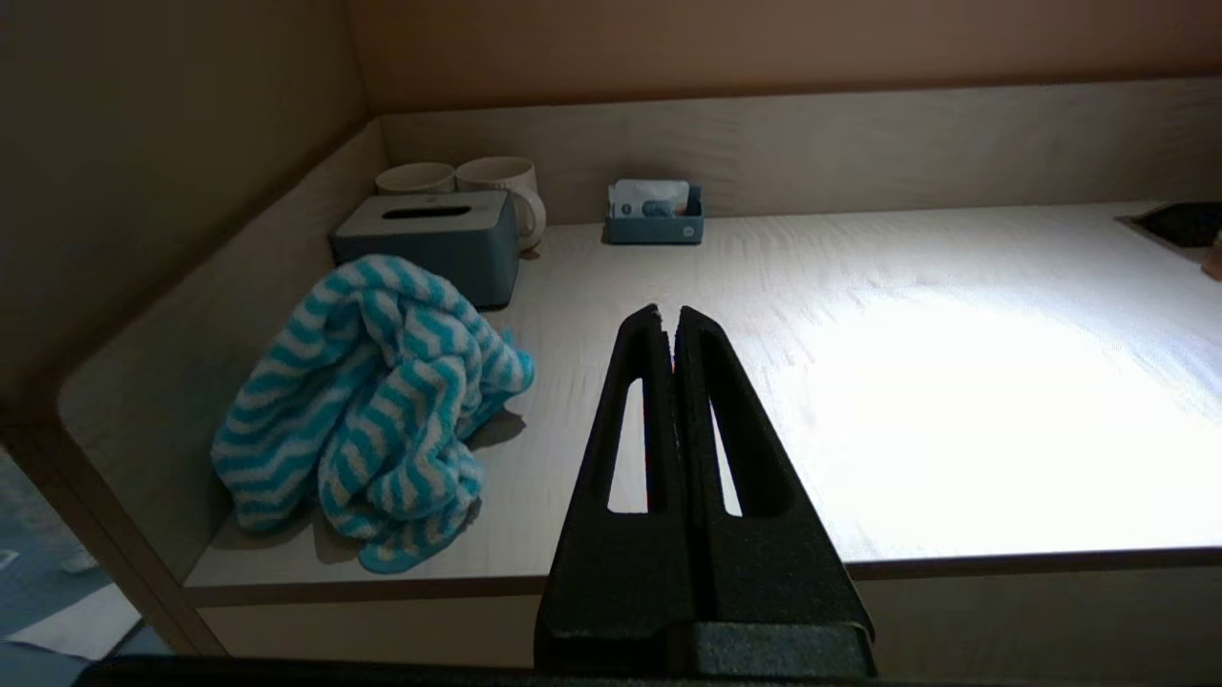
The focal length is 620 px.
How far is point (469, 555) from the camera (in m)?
0.381
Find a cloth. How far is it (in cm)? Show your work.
Position in the image: (383, 402)
Edge pixels: (325, 518), (436, 275)
Apparent span = √((436 - 325)² + (518 - 275)²) = 267 px
True span ≈ 16.1 cm
Depth = focal length · true span / apparent span = 620 · 16.1 / 267 = 37.4 cm
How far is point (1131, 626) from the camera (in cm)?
41.0
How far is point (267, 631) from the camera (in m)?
0.396
